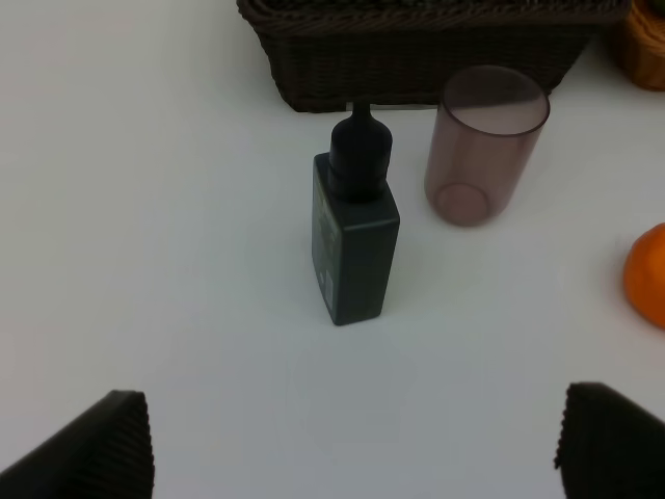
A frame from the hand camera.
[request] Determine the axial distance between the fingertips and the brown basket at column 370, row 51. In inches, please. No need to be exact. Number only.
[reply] 15
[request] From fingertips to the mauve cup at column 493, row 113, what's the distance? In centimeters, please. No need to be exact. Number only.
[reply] 33
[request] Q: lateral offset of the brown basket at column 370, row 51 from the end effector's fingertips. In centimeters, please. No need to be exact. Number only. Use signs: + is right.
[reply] 2
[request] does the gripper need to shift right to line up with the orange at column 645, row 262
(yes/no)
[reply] yes
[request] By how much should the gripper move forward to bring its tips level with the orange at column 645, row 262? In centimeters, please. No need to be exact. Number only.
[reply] 27
